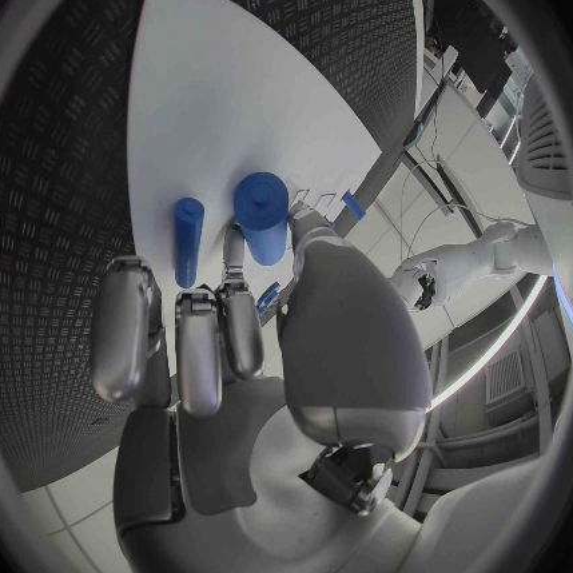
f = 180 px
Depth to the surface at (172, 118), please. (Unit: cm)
That's 4.4 cm.
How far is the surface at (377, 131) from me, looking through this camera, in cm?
The surface at (377, 131) sits about 20.4 cm away.
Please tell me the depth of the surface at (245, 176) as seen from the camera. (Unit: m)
Around 0.094 m.
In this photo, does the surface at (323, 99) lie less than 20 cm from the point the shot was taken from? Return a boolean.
true
